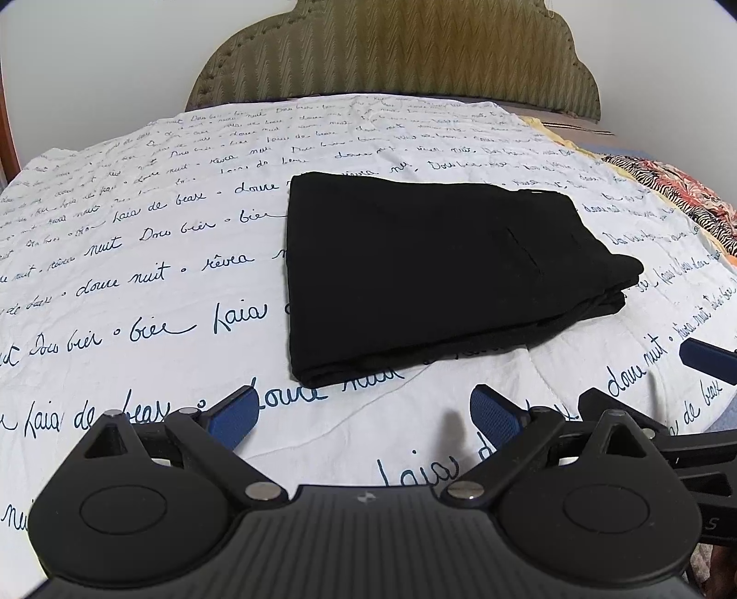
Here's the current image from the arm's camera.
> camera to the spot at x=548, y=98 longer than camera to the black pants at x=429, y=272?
yes
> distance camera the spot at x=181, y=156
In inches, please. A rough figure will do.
The camera is 18 inches from the spot at x=181, y=156.
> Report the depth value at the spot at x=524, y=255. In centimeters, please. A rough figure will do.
Close to 23 centimeters.
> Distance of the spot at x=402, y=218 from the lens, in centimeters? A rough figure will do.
Somewhere near 28 centimeters.
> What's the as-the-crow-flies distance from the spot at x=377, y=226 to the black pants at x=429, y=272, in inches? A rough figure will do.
Around 3 inches, point to point.
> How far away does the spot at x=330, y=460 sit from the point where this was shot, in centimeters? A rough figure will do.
14 centimeters, roughly.
